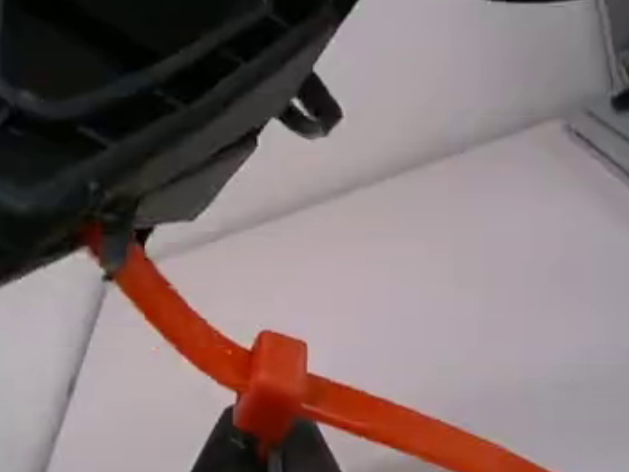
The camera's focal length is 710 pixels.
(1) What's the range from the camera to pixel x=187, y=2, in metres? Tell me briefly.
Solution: 0.103m or so.
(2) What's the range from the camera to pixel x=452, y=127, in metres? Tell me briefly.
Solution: 0.985m or so.
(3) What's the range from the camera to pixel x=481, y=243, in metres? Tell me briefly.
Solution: 0.797m or so.
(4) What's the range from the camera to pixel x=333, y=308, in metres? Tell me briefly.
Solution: 0.788m or so.
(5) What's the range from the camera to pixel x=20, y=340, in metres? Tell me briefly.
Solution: 0.775m or so.
